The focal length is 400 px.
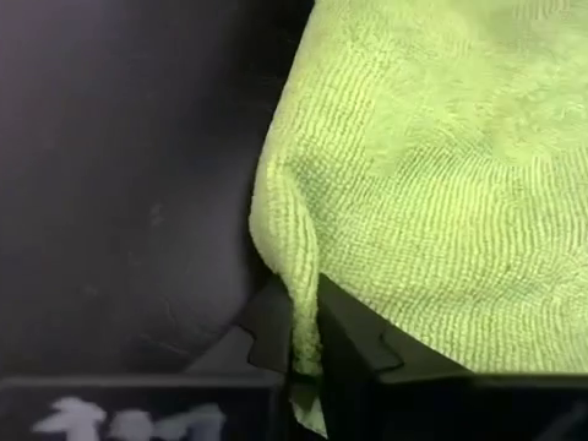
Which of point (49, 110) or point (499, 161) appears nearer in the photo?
point (49, 110)

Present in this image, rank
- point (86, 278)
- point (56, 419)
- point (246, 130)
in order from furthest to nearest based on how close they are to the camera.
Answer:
point (246, 130), point (86, 278), point (56, 419)

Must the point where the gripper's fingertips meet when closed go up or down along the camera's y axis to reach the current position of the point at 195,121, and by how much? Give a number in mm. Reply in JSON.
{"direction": "up", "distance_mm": 47}

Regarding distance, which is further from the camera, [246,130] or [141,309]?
[246,130]

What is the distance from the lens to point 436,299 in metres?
0.118

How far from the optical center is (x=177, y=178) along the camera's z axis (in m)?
0.106

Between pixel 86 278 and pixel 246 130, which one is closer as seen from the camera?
pixel 86 278

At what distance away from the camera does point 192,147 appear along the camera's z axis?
11.0cm

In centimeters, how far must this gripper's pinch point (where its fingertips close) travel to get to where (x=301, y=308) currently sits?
1.8

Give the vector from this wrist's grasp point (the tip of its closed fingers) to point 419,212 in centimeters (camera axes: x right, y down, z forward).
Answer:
(3.6, -2.1, 1.3)

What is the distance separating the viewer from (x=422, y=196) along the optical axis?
0.125 m

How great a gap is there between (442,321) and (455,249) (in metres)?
0.021

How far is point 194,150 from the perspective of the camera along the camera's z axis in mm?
110

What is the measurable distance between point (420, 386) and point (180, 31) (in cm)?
11.6

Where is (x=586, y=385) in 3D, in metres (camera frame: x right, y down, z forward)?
(0.026, 0.015, 0.038)

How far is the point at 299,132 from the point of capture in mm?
110

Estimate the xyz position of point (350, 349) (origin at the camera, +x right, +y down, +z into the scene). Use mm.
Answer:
(10, 22, 69)

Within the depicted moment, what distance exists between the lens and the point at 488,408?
3.8 centimetres

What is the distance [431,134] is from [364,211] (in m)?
0.036

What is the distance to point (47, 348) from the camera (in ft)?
0.281

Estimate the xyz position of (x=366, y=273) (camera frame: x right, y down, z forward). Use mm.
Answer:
(20, 15, 112)

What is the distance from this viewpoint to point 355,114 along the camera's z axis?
118 millimetres

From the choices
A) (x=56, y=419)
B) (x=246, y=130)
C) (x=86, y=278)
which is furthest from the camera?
(x=246, y=130)

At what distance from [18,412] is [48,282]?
6.4 cm

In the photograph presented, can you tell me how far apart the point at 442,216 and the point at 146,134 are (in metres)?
0.090

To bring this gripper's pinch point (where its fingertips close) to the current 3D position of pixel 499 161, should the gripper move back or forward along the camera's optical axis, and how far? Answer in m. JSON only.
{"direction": "forward", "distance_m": 0.027}
